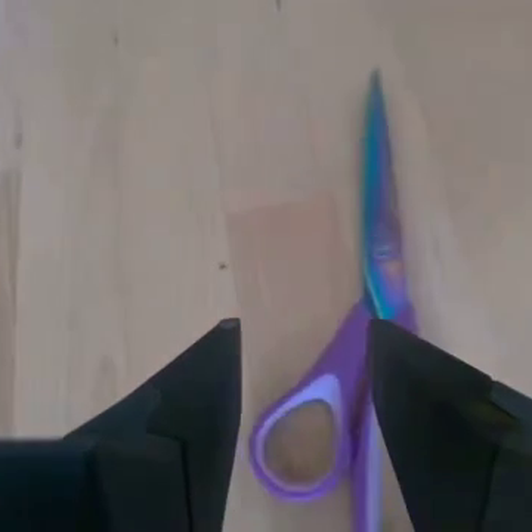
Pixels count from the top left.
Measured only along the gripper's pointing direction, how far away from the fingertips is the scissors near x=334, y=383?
Still 2.1 in.
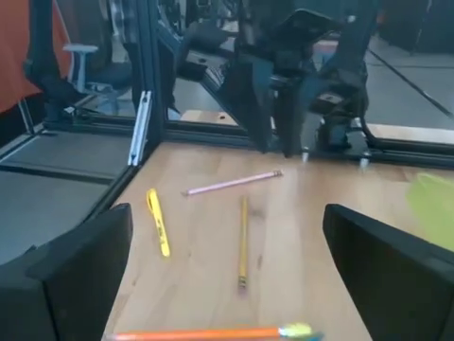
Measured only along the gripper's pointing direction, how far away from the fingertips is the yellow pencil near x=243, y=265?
Still 8.4 in.
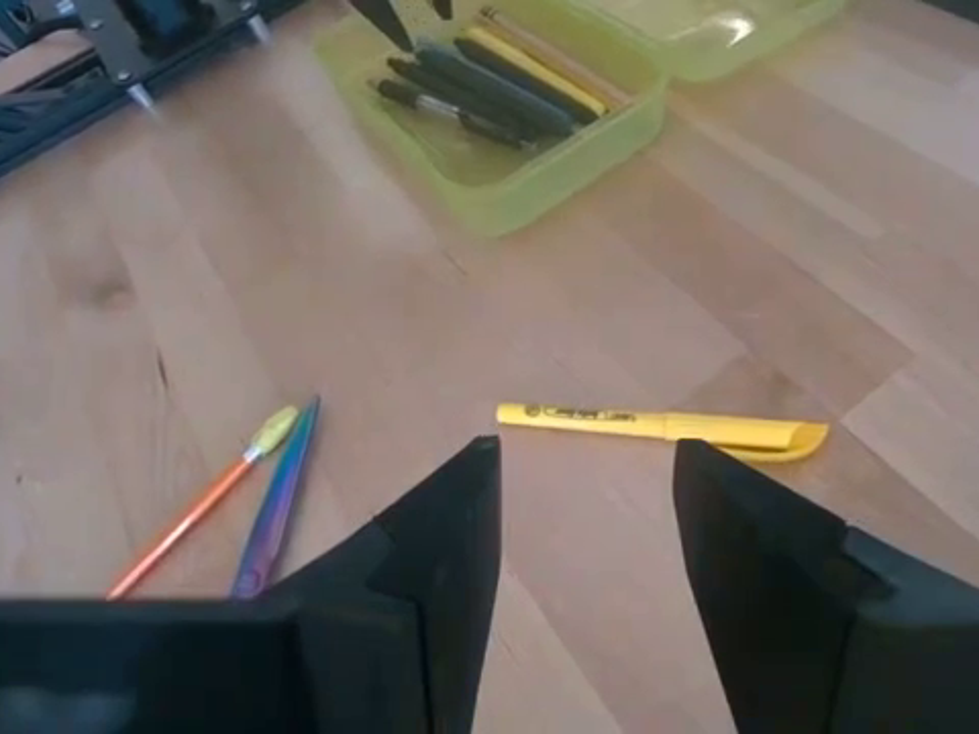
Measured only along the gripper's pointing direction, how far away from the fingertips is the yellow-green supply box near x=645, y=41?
Still 13.6 in.
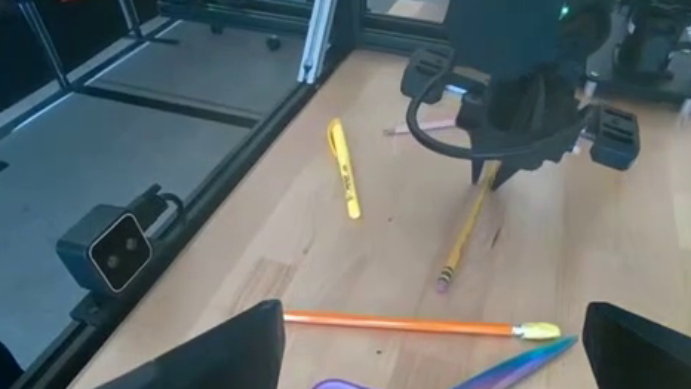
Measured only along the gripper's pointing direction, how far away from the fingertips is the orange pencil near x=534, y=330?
Still 7.5 in.
